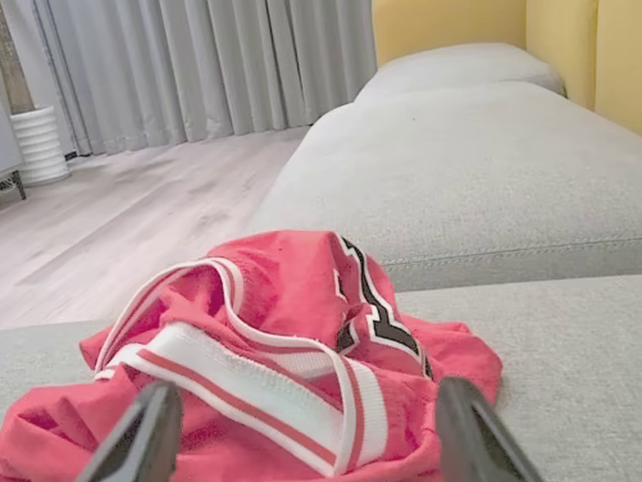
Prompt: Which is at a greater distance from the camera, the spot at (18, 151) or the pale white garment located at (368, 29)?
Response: Pale white garment not visible.

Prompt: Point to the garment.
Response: (273, 400)

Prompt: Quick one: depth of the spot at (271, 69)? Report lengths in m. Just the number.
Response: 3.64

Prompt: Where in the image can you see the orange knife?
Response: Not visible.

